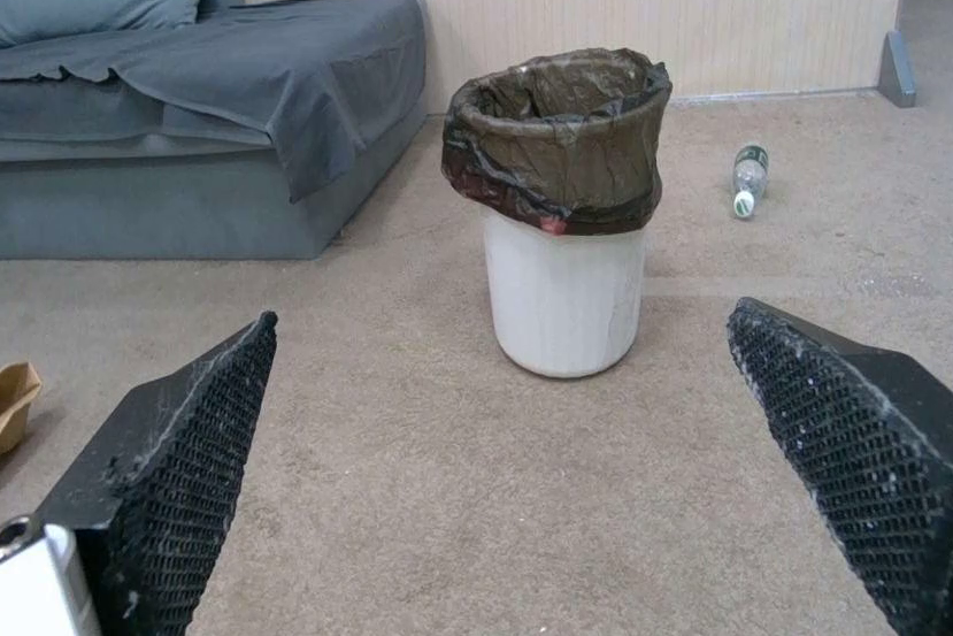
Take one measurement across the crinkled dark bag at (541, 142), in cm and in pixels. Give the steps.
True size ≈ 24.3 cm
Edge pixels: (443, 142), (658, 142)
Size in the image = 658 − 443 = 215 px
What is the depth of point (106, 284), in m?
1.00
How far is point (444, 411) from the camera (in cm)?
67.0
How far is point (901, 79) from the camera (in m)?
1.29
